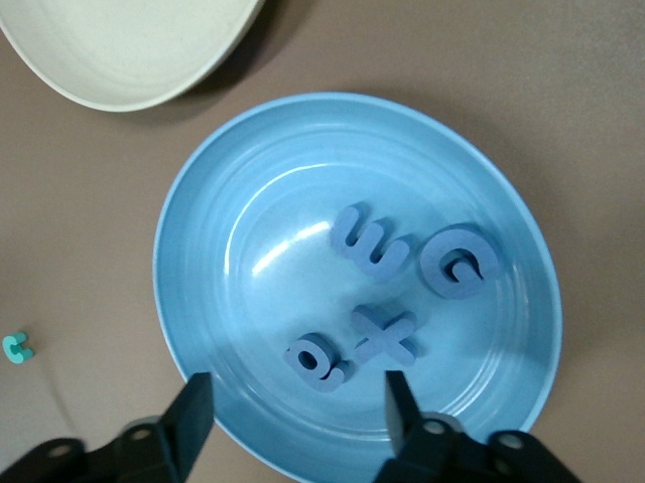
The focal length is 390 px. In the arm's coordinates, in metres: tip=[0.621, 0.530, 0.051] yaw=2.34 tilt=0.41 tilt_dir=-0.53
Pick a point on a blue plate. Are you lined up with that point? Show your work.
Blue plate: pixel (252, 277)
Spot straight below the gripper: (338, 336)
Gap right in the picture ≈ -0.051 m
Gap up in the picture ≈ 0.027 m
Picture right, in the arm's axes = (cos(yaw), sin(yaw)) = (cos(2.34), sin(2.34)) = (-0.696, 0.718)
Picture up, in the arm's axes = (-sin(yaw), cos(yaw)) = (-0.718, -0.696)
Move = gap right * picture right + gap up * picture up = -0.051 * (-0.696, 0.718) + 0.027 * (-0.718, -0.696) = (0.016, -0.055) m
Goal = tip + move = (0.621, 0.530) + (0.016, -0.055) = (0.637, 0.475) m
Distance to move = sqrt(0.016^2 + (-0.055)^2) = 0.057 m
Lined up (within 0.02 m)? 0.057 >= 0.02, so no
